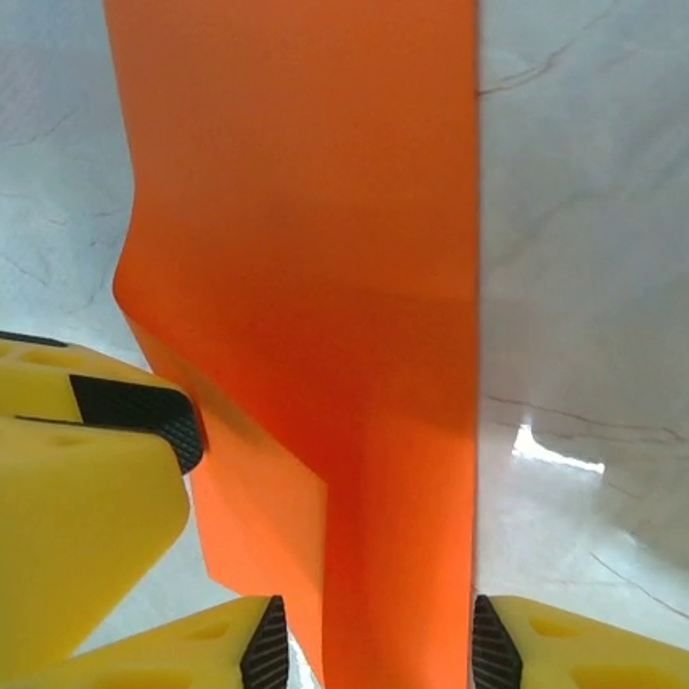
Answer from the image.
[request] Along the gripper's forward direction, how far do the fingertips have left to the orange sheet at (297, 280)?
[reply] The orange sheet at (297, 280): 2.3 in.
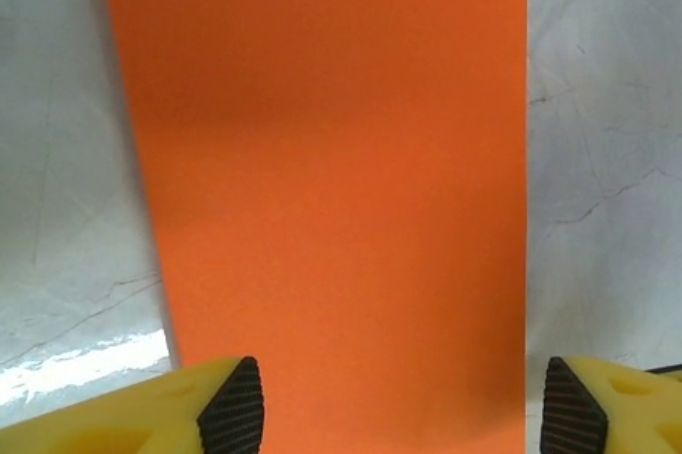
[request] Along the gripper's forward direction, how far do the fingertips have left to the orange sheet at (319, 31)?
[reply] The orange sheet at (319, 31): 2.4 in.
